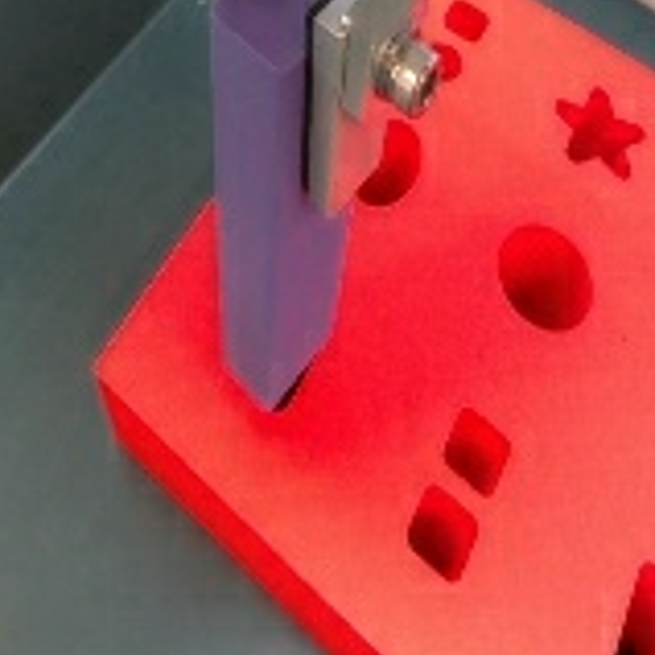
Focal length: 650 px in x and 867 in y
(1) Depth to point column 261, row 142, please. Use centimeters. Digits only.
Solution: 13.2
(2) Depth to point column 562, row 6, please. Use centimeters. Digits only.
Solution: 38.2
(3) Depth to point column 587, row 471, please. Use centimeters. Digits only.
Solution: 22.3
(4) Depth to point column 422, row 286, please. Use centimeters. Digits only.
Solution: 24.2
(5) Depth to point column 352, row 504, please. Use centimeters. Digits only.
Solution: 20.9
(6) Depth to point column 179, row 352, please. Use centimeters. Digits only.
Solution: 22.1
